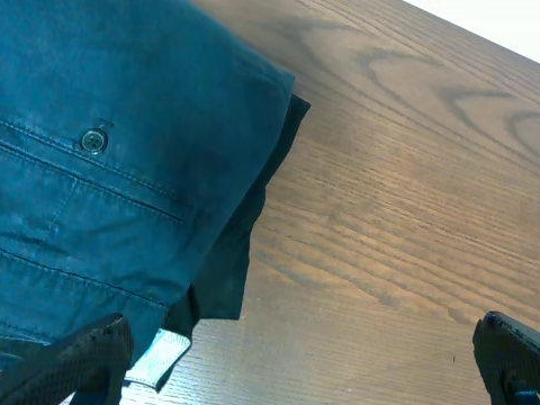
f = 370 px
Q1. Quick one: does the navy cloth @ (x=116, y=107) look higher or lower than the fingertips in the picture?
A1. higher

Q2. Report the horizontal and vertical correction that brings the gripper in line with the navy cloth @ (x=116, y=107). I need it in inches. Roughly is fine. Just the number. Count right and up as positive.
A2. (-4, 1)

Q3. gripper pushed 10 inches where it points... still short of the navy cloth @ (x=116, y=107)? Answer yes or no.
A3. no

